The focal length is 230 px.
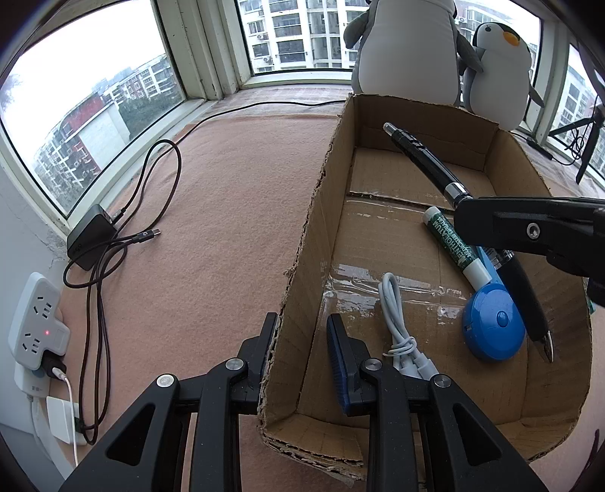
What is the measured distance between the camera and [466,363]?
10.5 centimetres

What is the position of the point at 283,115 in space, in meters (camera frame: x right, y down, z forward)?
(-0.030, -0.211, 0.297)

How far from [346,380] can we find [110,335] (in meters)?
0.200

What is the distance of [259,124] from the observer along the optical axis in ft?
0.951

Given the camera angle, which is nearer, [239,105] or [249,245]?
[249,245]

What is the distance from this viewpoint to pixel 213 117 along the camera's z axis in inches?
13.16

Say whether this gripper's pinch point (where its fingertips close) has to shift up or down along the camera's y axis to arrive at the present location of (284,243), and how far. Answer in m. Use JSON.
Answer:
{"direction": "up", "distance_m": 0.045}

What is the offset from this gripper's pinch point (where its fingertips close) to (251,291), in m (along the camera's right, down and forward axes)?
(-0.036, -0.012, 0.025)

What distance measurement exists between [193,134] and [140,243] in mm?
222

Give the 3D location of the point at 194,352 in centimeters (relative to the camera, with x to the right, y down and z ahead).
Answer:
(-7.3, 6.3, 13.6)

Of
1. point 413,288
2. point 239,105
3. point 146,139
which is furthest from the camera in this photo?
point 239,105

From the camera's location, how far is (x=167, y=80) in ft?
1.022

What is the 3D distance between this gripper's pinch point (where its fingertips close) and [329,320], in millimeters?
20

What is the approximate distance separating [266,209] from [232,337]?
0.109 meters

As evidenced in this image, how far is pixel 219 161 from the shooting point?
24.8cm

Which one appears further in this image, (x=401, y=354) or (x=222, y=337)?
(x=222, y=337)

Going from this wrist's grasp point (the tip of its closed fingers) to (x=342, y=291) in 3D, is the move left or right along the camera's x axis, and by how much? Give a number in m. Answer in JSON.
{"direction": "right", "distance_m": 0.025}

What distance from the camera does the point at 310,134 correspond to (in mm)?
255

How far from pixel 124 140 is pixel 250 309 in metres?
0.394

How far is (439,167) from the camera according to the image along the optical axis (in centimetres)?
9.1

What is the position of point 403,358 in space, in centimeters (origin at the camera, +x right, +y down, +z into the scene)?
(5.1, 5.2, 10.4)

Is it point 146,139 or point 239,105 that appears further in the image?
point 239,105

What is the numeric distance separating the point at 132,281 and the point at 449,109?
343 mm

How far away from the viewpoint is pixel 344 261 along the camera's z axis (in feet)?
0.509

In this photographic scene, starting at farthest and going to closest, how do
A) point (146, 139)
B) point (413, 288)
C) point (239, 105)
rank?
point (239, 105), point (146, 139), point (413, 288)

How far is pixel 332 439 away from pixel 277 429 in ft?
0.091

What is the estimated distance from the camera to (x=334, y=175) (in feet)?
0.461
